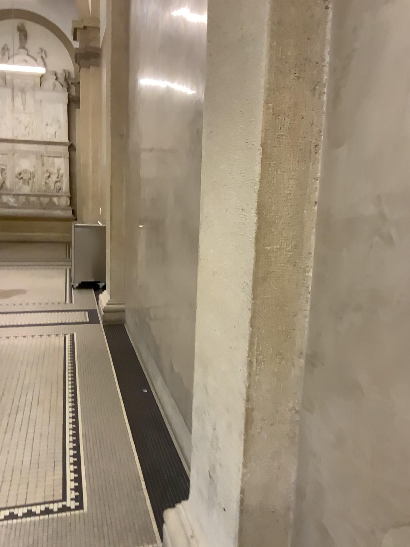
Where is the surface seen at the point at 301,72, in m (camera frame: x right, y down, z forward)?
(0.24, -0.51, 1.16)

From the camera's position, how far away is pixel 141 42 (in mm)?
4102

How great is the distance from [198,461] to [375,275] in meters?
1.08

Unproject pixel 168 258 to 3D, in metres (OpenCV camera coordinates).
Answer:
(-0.24, -0.09, 2.98)

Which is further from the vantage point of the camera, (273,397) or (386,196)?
(273,397)

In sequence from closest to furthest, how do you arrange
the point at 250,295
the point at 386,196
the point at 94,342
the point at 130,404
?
1. the point at 386,196
2. the point at 250,295
3. the point at 130,404
4. the point at 94,342

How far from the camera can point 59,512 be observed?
85.2 inches

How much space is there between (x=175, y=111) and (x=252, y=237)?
5.98ft

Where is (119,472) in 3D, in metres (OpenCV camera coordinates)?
(-0.47, 1.10, 2.50)

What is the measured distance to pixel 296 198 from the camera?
4.01ft

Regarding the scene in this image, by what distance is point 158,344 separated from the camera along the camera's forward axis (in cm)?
342

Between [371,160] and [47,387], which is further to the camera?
[47,387]

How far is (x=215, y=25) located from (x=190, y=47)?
3.06 ft

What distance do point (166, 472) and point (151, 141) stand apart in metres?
2.43

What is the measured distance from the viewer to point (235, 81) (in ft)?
4.34

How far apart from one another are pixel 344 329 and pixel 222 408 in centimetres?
54

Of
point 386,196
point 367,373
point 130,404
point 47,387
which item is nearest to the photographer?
point 386,196

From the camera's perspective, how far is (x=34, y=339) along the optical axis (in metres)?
4.59

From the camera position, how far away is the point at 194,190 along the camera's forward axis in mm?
2371

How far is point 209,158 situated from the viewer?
1.54 m

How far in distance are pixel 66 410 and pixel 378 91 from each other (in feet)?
9.57

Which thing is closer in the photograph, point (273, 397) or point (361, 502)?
point (361, 502)

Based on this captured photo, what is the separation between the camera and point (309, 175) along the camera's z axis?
1218 millimetres
